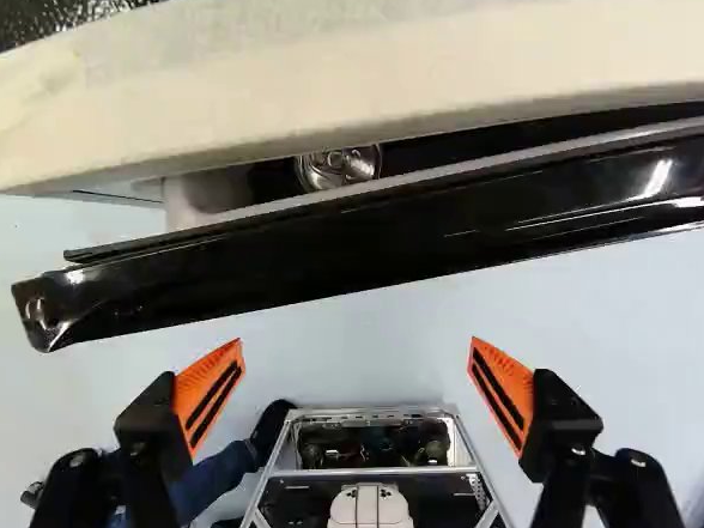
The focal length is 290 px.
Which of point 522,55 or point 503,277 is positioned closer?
point 522,55

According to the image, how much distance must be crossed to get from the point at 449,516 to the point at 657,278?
94.9cm

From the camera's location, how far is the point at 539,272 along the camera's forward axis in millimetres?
893

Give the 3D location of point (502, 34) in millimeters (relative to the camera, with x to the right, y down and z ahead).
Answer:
(53, -82, 105)

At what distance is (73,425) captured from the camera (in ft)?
3.501

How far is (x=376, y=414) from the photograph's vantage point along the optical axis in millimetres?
914

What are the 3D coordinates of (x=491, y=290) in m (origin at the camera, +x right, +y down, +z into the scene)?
(0.444, 0.086, 0.906)

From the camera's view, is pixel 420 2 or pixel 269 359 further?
pixel 269 359

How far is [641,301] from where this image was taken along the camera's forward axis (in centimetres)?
88.5

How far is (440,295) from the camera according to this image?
0.917 metres

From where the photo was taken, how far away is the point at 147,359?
3.332 feet

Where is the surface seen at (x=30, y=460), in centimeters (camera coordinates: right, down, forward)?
(-135.6, 82.4, 109.5)

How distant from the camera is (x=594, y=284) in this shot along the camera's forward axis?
2.910 feet

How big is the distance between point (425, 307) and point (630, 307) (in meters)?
0.650

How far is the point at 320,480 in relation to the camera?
0.643m

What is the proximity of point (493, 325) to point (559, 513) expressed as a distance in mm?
938

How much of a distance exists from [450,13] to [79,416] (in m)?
1.615

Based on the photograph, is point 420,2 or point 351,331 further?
point 351,331

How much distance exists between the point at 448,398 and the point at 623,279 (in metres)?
0.668

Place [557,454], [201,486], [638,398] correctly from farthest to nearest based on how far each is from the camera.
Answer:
[638,398]
[201,486]
[557,454]

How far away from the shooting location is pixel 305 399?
98.9 centimetres

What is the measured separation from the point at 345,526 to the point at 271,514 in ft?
0.635

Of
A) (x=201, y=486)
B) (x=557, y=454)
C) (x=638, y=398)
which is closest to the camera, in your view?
(x=557, y=454)
